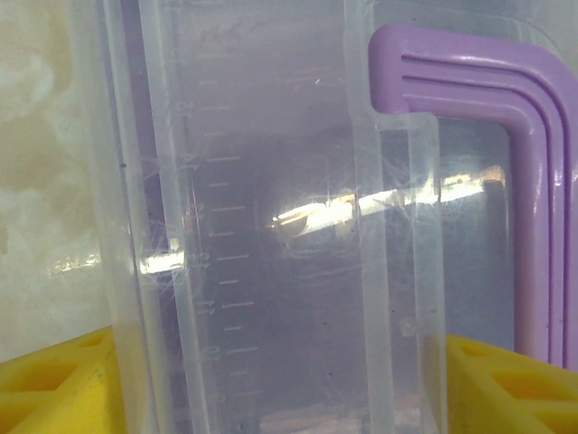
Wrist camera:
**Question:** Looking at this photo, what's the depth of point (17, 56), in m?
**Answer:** 0.169 metres.

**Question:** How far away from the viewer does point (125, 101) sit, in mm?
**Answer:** 184 millimetres.

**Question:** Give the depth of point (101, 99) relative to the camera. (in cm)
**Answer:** 18.0 centimetres.

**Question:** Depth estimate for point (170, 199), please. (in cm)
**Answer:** 19.4 centimetres.

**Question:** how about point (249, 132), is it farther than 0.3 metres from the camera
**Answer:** No.

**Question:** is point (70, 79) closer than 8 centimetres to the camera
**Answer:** No.

